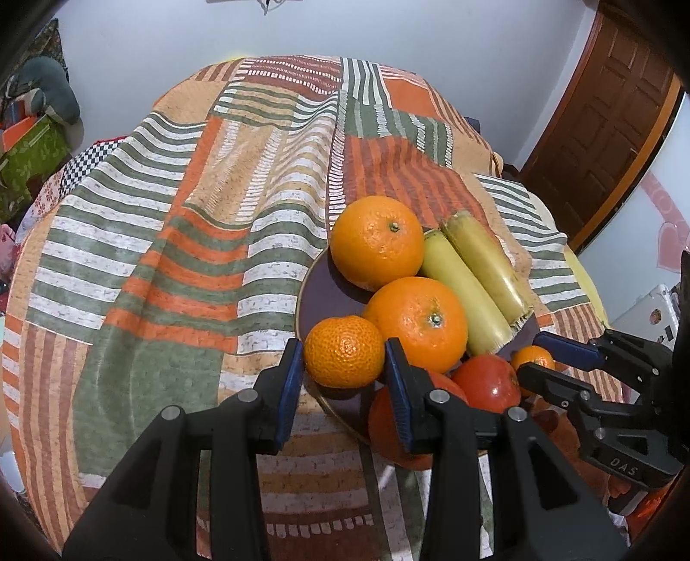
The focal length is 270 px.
Measured across, the small mandarin seen at column 344, row 351 comes to three centimetres.
For the small mandarin seen at column 344, row 351 versus the cloth seen at column 173, row 216, closer to the camera is the small mandarin.
The small mandarin seen at column 344, row 351 and the cloth seen at column 173, row 216 sit about eighteen centimetres from each other.
